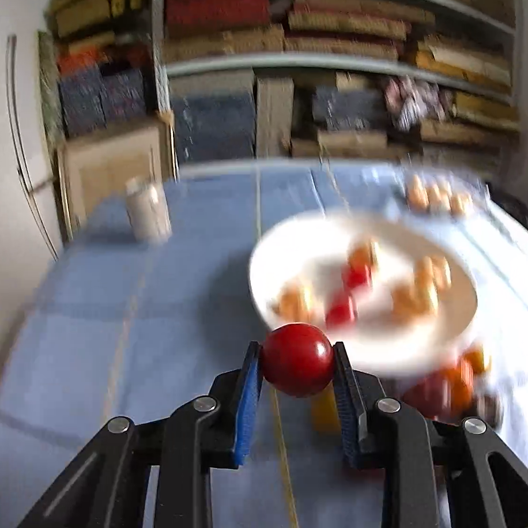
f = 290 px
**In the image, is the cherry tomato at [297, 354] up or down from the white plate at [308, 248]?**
Down

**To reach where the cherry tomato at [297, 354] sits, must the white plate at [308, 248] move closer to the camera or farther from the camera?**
Closer

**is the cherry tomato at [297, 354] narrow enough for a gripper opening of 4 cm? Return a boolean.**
True

